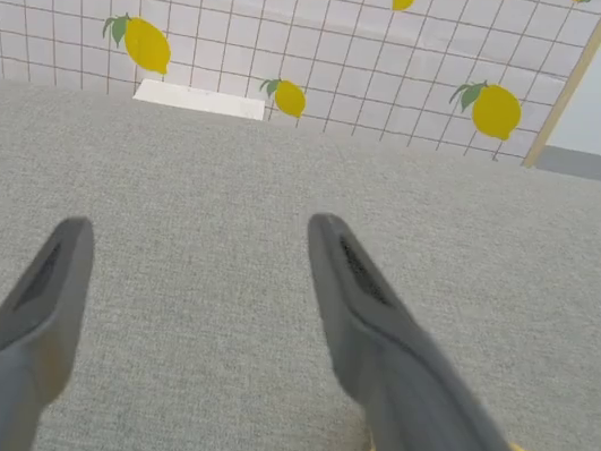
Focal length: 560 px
Prompt: Looking at this photo, what's the depth of point <286, 107>?
Response: Approximately 95.4 cm

Prompt: Of the two, point <178, 413> and point <357, 221>, which one is farther back?
Response: Point <357, 221>

Prompt: Please tell me the depth of point <297, 79> as seen from the camera.
Response: Approximately 92.6 cm

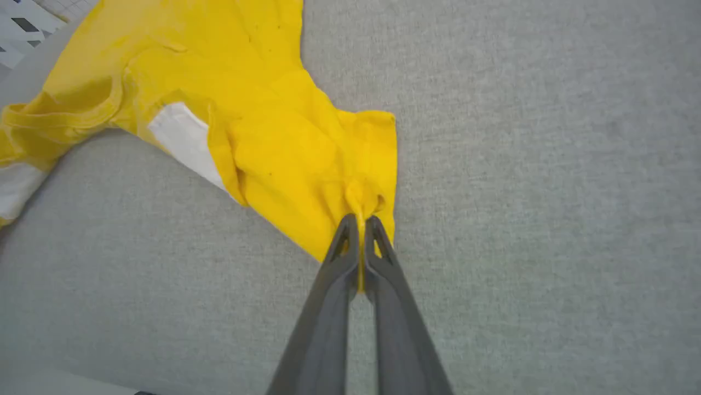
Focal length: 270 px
Prompt: Looking at this photo, what's the depth of point <279, 62>?
Response: Approximately 16.4 cm

Prompt: Of the two, point <134, 136> and point <571, 142>, which one is farther back?
Response: Point <134, 136>

Prompt: Please tell me the depth of point <534, 330> as seen from the camera.
Response: Approximately 10.6 cm

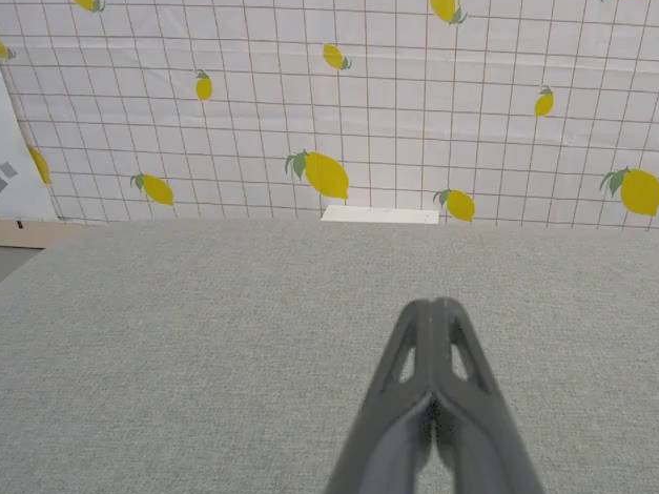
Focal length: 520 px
Prompt: Looking at this photo, what's the depth of point <167, 65>?
Response: Approximately 93.9 cm

Prompt: Of the two, point <86, 271> and point <248, 164>, which one is farther back?
Response: Point <248, 164>

Prompt: Please tell me the depth of point <292, 170> as seen from the camera.
Response: Approximately 98.9 cm

